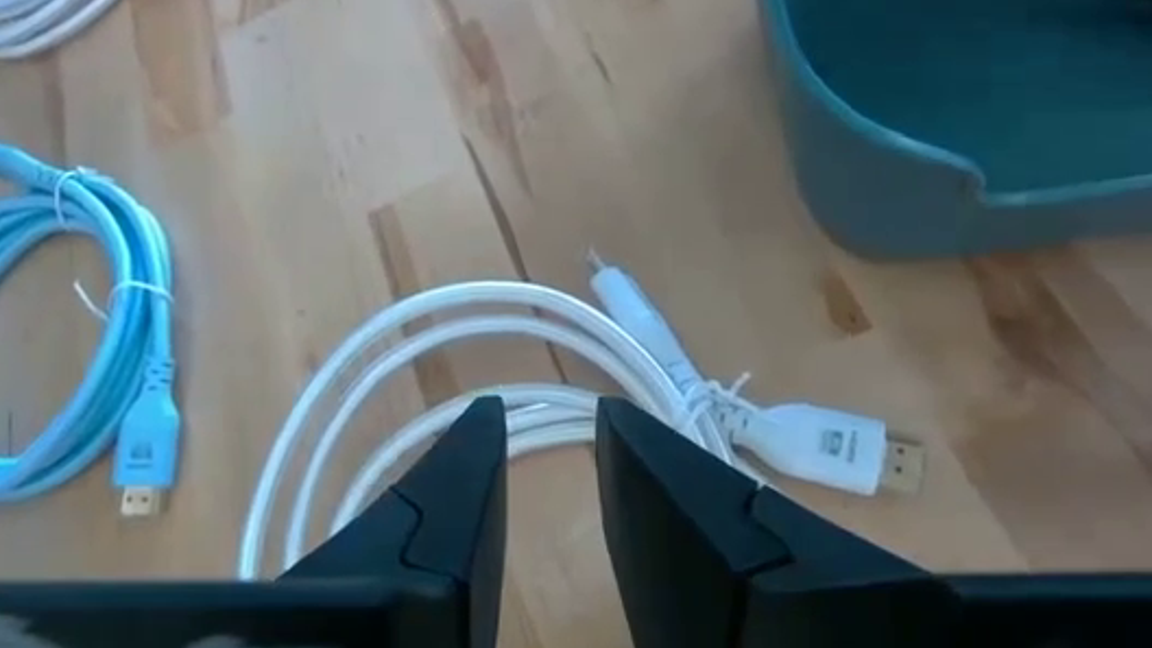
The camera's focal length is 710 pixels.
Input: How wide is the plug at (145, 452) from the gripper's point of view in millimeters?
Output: approx. 21 mm
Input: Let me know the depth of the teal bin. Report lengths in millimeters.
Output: approx. 218 mm
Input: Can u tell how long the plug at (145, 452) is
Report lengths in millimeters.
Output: approx. 53 mm
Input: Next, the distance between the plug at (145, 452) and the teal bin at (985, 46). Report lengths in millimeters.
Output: approx. 304 mm
